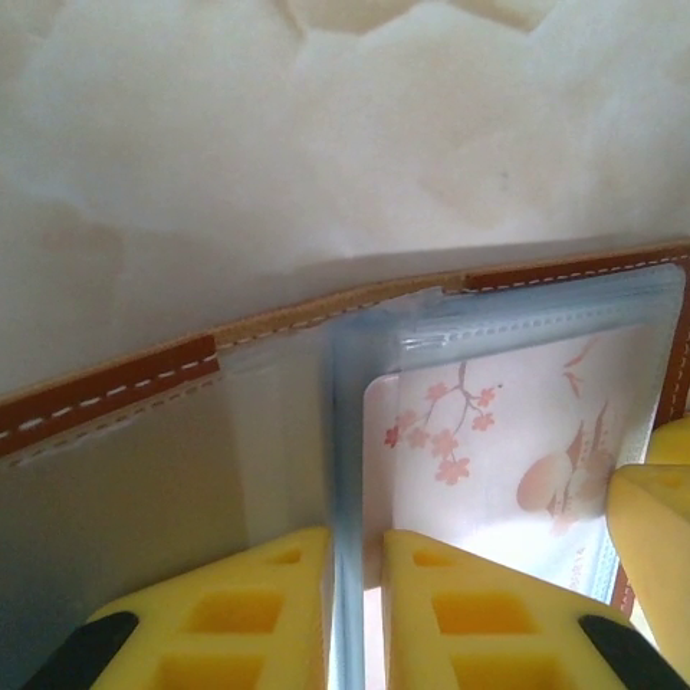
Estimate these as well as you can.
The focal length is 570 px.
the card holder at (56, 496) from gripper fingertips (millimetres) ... 47
